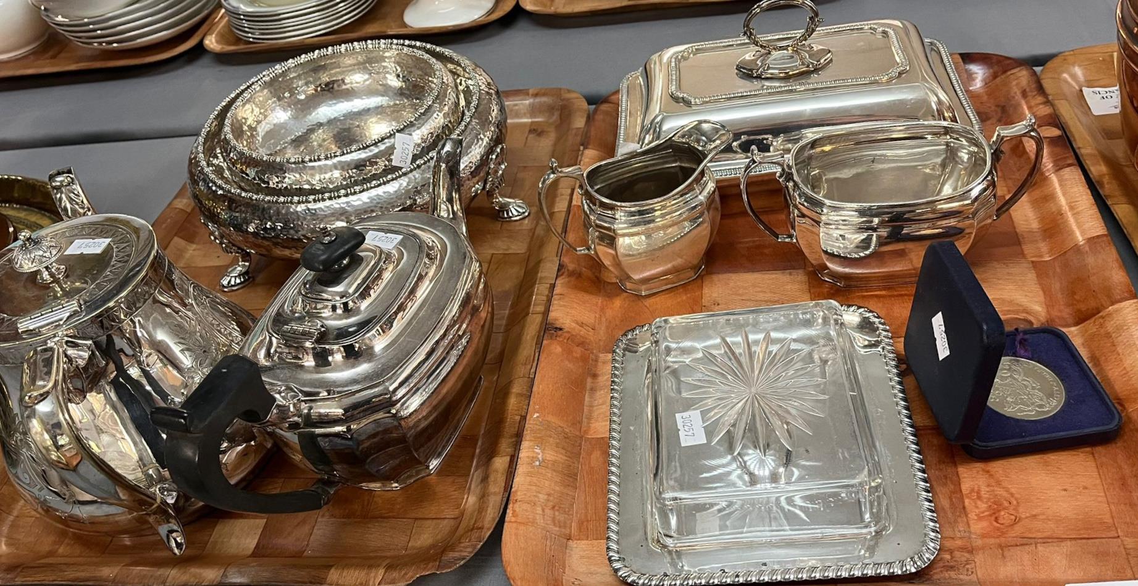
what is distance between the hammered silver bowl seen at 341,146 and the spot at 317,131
About 3 centimeters.
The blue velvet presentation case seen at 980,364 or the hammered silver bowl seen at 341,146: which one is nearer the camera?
The blue velvet presentation case.
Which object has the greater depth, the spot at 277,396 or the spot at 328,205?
The spot at 328,205.
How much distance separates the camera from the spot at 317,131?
About 91 centimeters.
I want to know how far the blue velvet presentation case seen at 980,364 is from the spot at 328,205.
About 43 centimeters.
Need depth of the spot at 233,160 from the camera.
About 85 centimeters.
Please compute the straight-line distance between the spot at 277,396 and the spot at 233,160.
About 26 centimeters.
